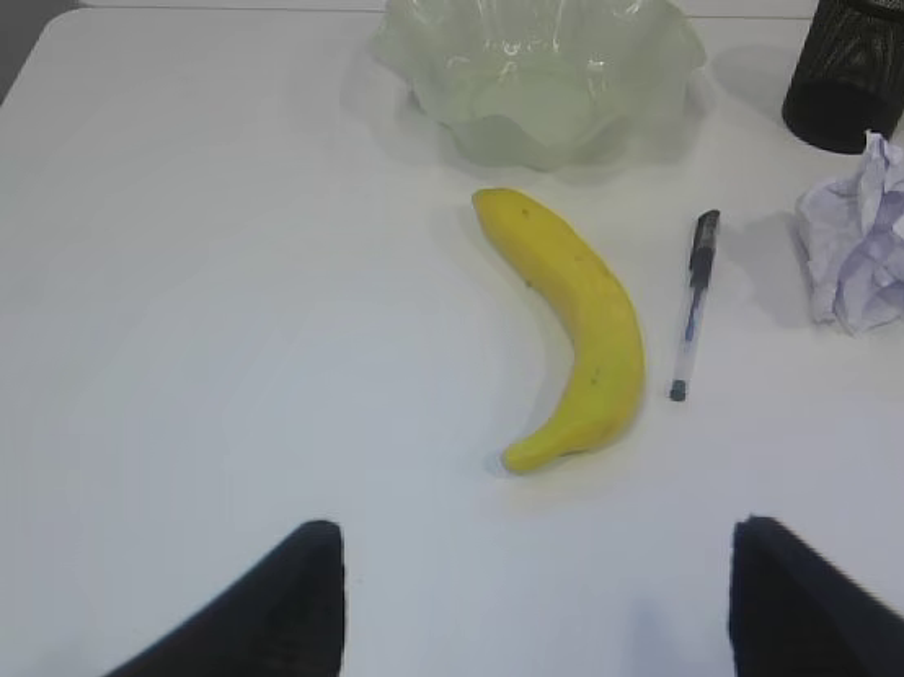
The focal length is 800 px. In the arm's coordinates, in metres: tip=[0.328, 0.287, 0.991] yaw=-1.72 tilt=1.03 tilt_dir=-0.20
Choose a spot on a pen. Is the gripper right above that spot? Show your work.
Pen: pixel (702, 260)
Where the gripper would land: below the image
Gap right in the image ≈ 0.123 m
Gap up in the image ≈ 0.298 m
Image right, in the arm's axes = (cos(yaw), sin(yaw)) = (cos(-1.72), sin(-1.72)) = (-0.149, -0.989)
Image up, in the arm's axes = (-sin(yaw), cos(yaw)) = (0.989, -0.149)
Move = gap right · image right + gap up · image up = 0.123 · (-0.149, -0.989) + 0.298 · (0.989, -0.149) = (0.276, -0.166) m
New position = tip + move = (0.328, 0.287) + (0.276, -0.166) = (0.604, 0.121) m
Distance to move = √(0.276² + (-0.166)²) = 0.322 m
Lined up (within 0.02 m)? 0.322 ≥ 0.02, so no
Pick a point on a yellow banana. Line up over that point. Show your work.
Yellow banana: pixel (539, 243)
Where the gripper would land: below the image
Gap right in the image ≈ 0.022 m
Gap up in the image ≈ 0.278 m
Image right, in the arm's axes = (cos(yaw), sin(yaw)) = (cos(-1.72), sin(-1.72)) = (-0.149, -0.989)
Image up, in the arm's axes = (-sin(yaw), cos(yaw)) = (0.989, -0.149)
Move = gap right · image right + gap up · image up = 0.022 · (-0.149, -0.989) + 0.278 · (0.989, -0.149) = (0.272, -0.063) m
New position = tip + move = (0.328, 0.287) + (0.272, -0.063) = (0.600, 0.224) m
Distance to move = √(0.272² + (-0.063)²) = 0.279 m
Already lined up (within 0.02 m)? 0.279 ≥ 0.02, so no
